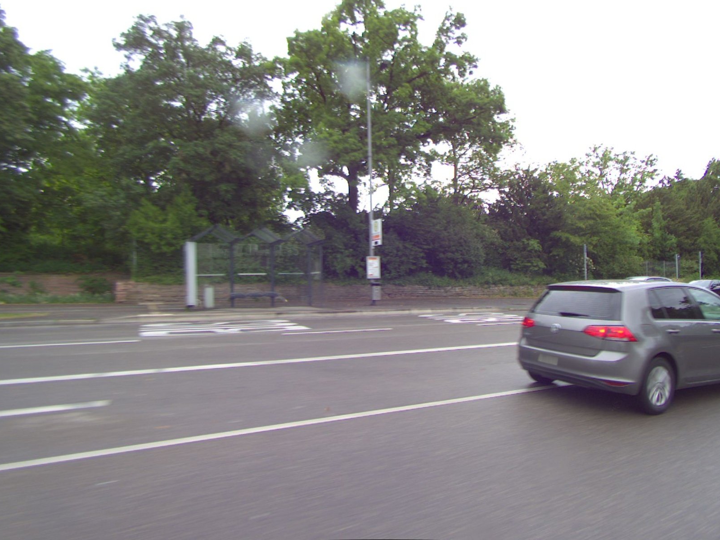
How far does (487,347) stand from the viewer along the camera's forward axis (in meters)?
4.61

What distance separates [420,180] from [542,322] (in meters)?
18.6

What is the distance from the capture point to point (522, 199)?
98.2 ft

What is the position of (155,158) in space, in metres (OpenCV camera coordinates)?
(-9.07, -4.78, 20.43)

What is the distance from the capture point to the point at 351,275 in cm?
2402

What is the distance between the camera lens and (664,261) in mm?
37971

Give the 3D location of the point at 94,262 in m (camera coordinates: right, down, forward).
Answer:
(-13.07, -0.35, 22.80)

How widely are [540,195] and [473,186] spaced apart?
26.0 ft

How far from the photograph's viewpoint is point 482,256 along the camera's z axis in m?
29.5

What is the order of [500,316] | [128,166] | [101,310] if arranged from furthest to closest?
[128,166] → [101,310] → [500,316]

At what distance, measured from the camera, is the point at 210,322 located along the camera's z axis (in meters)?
12.6

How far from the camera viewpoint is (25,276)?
21.0 meters

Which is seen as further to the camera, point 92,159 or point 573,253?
point 573,253

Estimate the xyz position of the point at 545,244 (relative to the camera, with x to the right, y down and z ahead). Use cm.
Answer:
(1308, -172, 3040)

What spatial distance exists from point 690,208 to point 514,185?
2055cm

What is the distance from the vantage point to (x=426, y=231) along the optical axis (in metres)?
28.4

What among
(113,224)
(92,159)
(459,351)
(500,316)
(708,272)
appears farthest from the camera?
(708,272)

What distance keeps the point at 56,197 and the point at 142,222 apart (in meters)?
9.02

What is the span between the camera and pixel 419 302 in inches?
760

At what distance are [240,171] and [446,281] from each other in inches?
503

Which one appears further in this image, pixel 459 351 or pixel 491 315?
pixel 459 351

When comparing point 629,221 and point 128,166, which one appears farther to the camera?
point 629,221

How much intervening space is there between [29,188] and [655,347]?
81.8 ft
